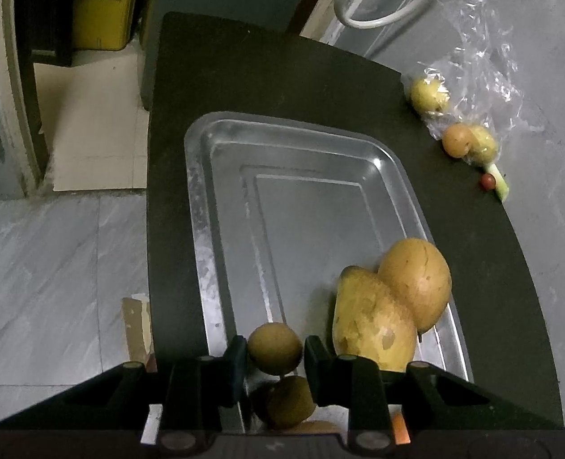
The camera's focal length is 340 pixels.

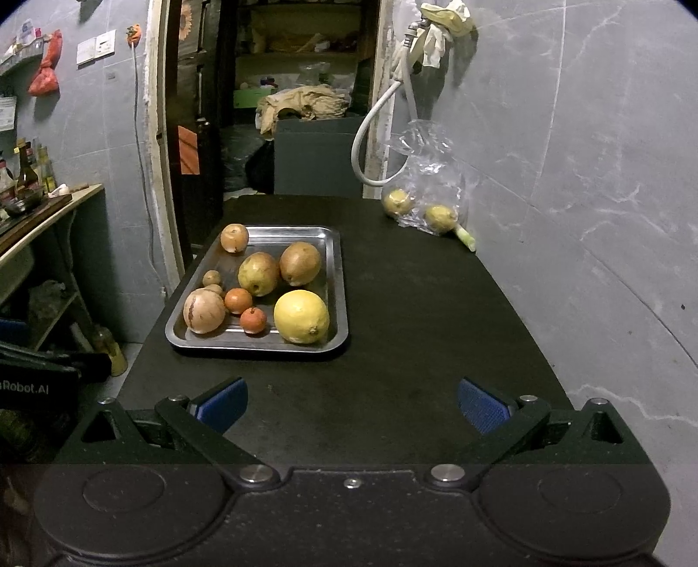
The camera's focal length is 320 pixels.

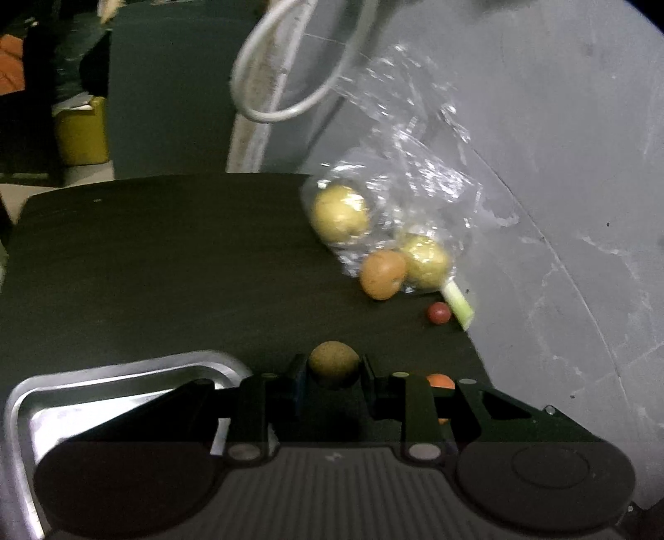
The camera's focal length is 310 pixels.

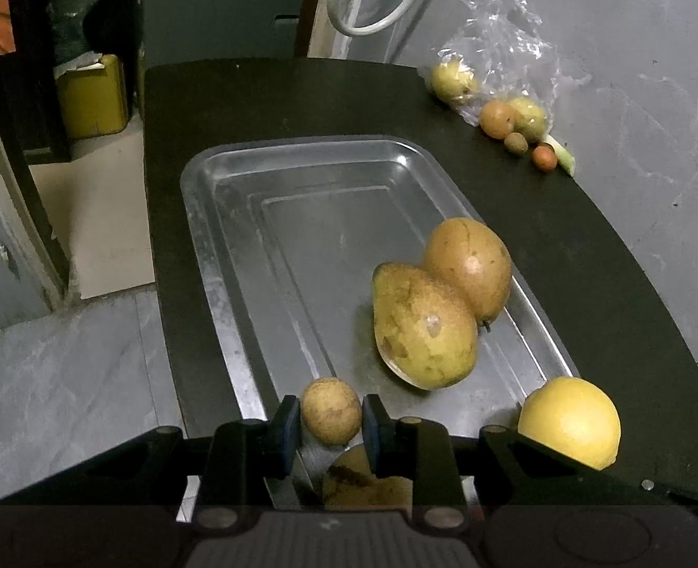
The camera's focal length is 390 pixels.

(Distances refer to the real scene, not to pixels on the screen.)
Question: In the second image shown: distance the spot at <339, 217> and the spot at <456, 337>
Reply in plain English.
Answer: Looks like 371 millimeters.

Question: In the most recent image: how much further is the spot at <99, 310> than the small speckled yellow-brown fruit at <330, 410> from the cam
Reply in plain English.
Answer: Looks like 792 millimeters.

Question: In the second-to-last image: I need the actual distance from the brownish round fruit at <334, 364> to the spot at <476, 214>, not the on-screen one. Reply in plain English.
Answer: That's roughly 251 millimeters.

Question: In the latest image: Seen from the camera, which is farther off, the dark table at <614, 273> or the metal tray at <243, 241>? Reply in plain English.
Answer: The dark table is more distant.

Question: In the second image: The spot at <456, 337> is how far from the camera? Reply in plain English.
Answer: Looks like 383 millimeters.

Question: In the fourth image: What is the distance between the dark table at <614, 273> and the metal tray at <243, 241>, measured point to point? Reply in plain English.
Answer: I get 361 millimeters.

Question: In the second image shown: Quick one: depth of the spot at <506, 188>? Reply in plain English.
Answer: 457 millimeters from the camera.

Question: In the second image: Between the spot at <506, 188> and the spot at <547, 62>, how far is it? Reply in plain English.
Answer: Looks like 220 millimeters.

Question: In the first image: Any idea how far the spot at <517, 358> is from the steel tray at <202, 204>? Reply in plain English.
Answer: About 369 millimeters.

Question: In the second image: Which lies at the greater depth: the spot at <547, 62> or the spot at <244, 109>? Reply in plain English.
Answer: Farther: the spot at <244, 109>

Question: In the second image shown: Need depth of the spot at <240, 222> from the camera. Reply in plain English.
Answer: Around 602 millimeters.

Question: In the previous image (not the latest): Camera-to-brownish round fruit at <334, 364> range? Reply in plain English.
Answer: Somewhere near 151 millimeters.

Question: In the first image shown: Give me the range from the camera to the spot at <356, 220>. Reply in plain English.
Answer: About 275 millimeters.

